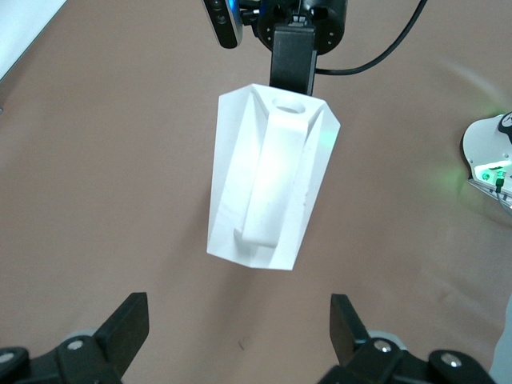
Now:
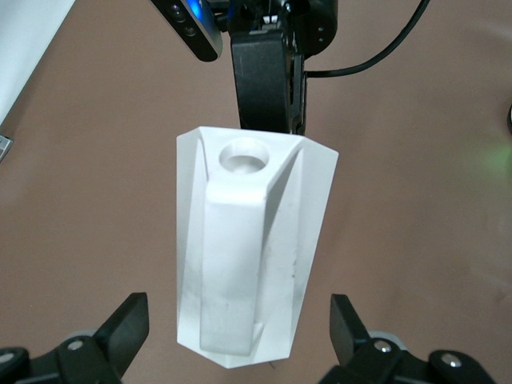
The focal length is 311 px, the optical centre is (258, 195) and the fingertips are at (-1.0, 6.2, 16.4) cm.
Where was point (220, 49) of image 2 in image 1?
[239, 40]
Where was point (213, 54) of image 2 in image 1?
[234, 42]
